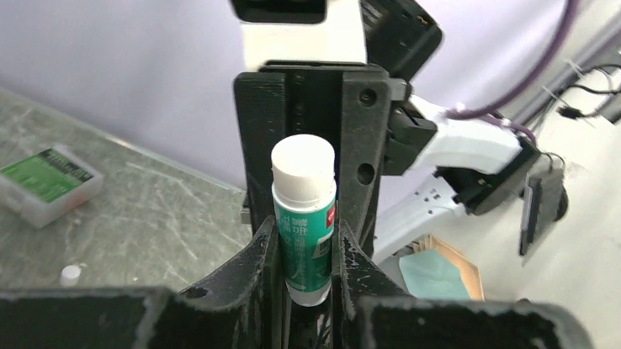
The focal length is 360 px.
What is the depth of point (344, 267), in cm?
9.3
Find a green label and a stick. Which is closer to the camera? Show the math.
Green label: at (45, 184), depth ≈ 49.2 cm
Stick: at (305, 230), depth ≈ 10.9 cm
Comparison: 10.9 < 49.2
Closer: stick
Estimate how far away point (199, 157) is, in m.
0.764
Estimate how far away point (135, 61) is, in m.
0.639
